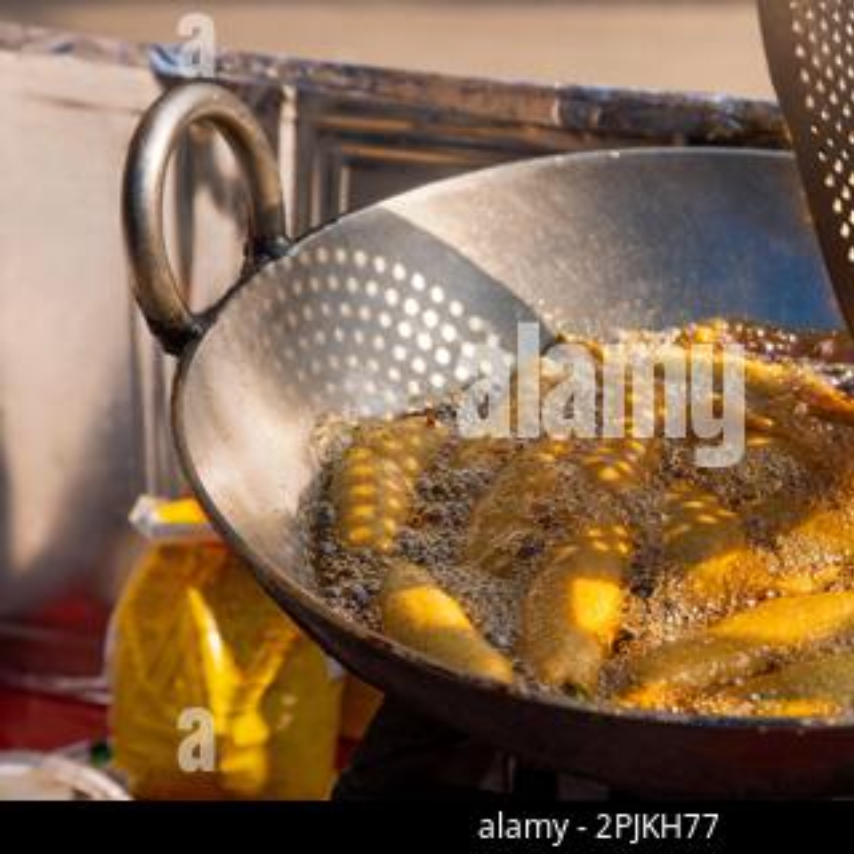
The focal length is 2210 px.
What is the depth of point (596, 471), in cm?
97.1
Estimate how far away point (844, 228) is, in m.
0.949
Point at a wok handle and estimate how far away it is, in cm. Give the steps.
Pixel: (150, 201)
Edge pixels: (164, 348), (217, 86)
Size in the image = sqrt((217 - 164)**2 + (348 - 86)**2) = 267 px
Physical size ~ 11.0 cm
Depth = focal length * physical size / size in the image = 2210 * 11.0 / 267 = 91.0 cm
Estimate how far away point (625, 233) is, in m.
1.115
